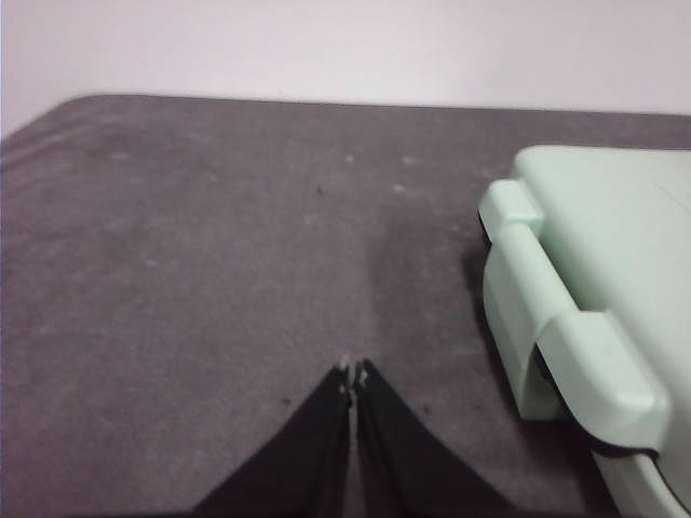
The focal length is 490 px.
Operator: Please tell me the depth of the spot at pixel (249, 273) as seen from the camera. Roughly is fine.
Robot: About 0.34 meters.
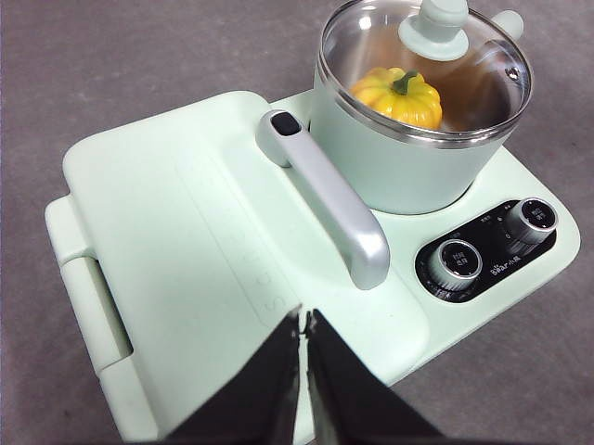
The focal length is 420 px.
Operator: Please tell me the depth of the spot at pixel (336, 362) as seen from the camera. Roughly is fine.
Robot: About 0.09 meters.
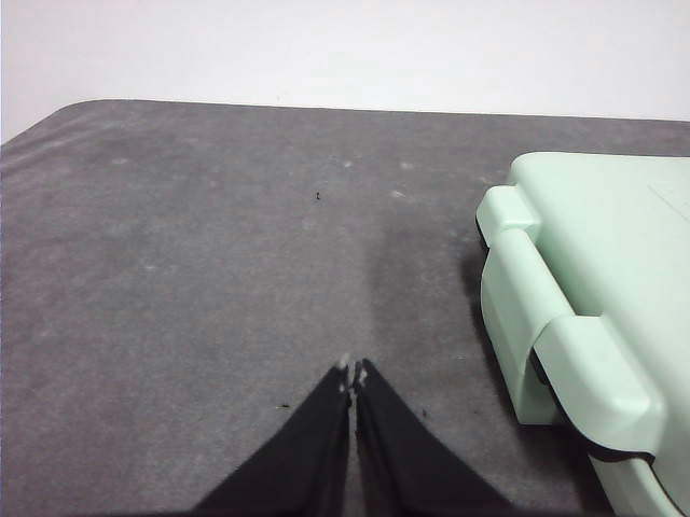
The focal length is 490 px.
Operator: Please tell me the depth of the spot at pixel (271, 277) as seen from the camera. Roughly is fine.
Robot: About 0.35 meters.
